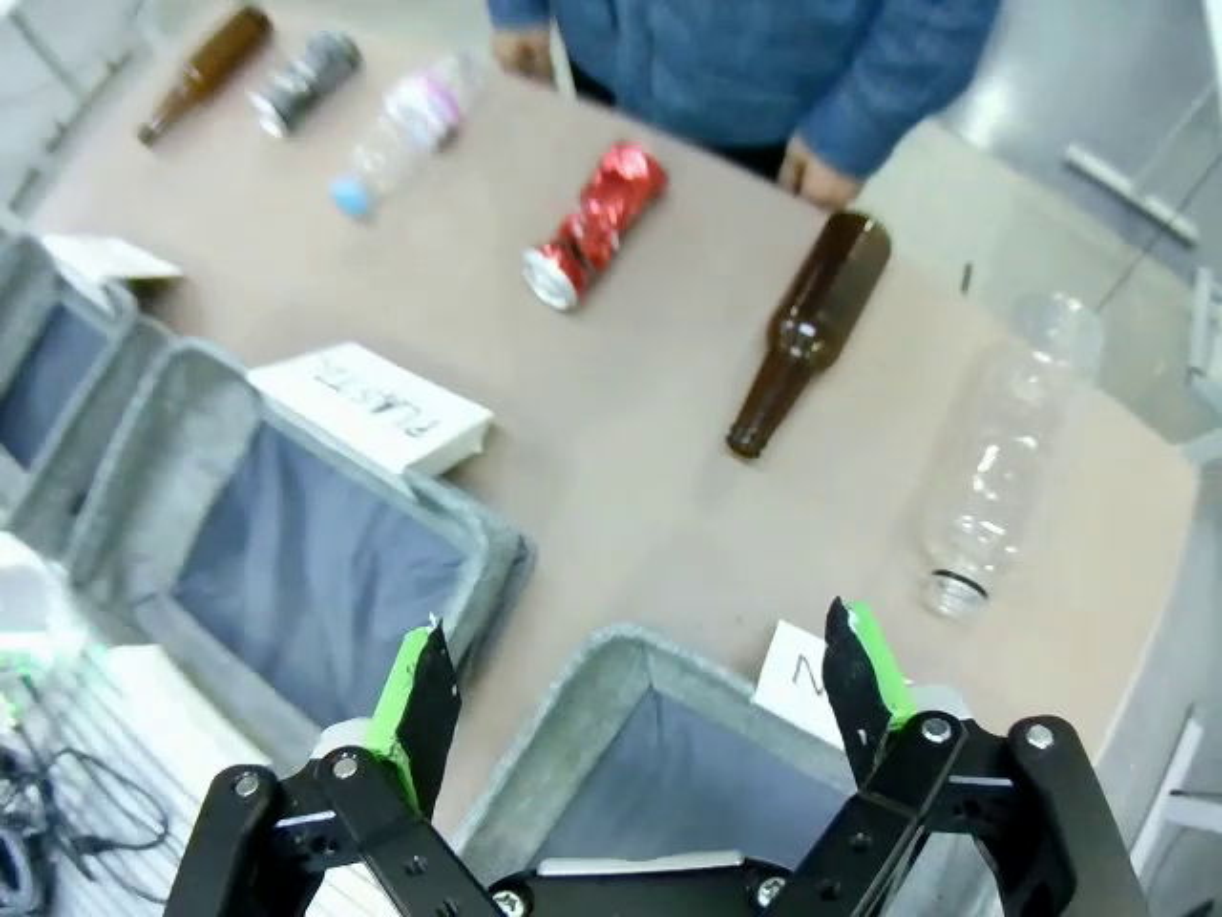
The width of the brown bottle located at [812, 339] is 5.0 cm.
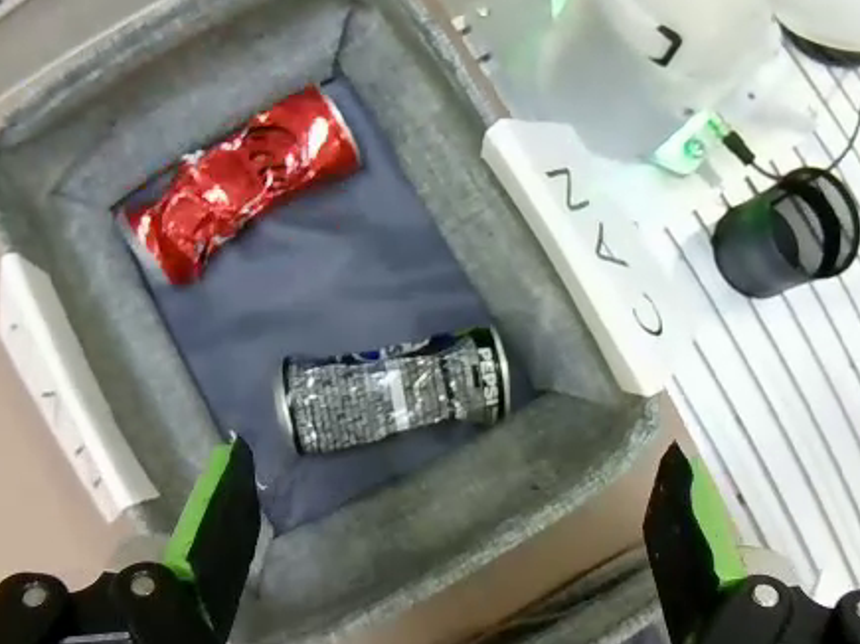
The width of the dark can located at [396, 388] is 3.9 cm.
